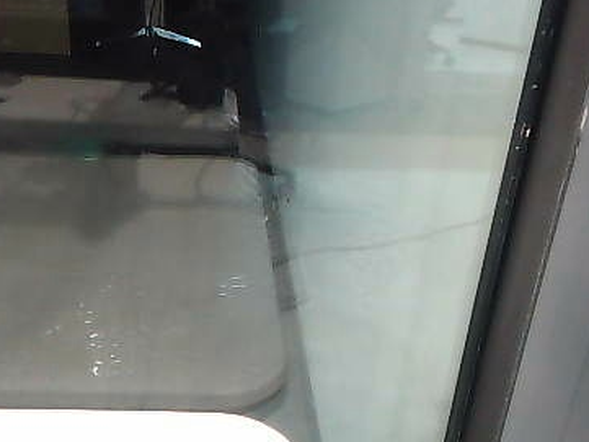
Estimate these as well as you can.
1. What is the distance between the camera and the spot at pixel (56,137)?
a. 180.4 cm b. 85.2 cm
b. 85.2 cm
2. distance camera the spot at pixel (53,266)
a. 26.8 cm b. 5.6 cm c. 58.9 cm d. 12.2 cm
c. 58.9 cm
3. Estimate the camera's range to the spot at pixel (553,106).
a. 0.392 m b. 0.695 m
a. 0.392 m
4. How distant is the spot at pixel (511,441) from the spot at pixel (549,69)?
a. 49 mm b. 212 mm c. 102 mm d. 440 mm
b. 212 mm
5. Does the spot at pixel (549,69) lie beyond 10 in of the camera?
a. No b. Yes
b. Yes
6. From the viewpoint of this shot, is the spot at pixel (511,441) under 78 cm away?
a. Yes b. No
a. Yes
